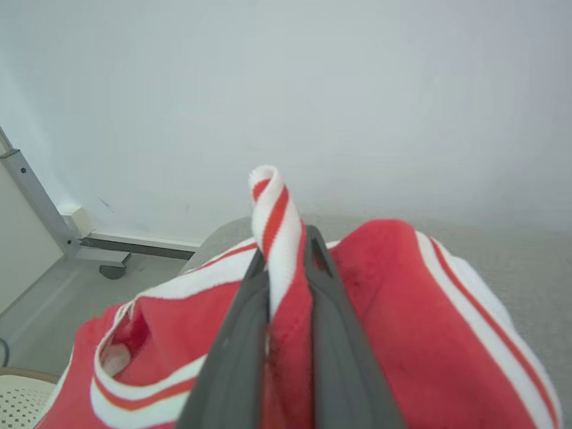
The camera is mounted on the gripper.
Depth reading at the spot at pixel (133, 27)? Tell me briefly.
Roughly 19.1 inches.

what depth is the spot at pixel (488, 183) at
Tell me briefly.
Maybe 18.4 inches.

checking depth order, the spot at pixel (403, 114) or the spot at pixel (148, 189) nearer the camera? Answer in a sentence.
The spot at pixel (403, 114) is in front.

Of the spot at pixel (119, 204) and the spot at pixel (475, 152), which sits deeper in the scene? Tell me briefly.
The spot at pixel (119, 204), by depth.

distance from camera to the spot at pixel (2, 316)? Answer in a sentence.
I'd estimate 23.5 inches.

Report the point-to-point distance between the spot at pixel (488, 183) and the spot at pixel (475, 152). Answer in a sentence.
It comes to 2.4 inches.

